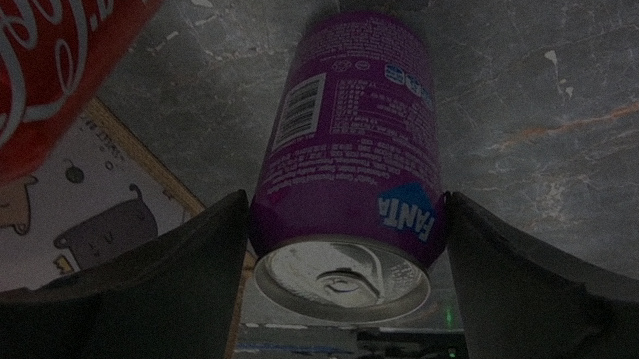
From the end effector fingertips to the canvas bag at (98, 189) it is 16.1 cm.
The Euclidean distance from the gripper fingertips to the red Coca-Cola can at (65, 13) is 10.1 cm.
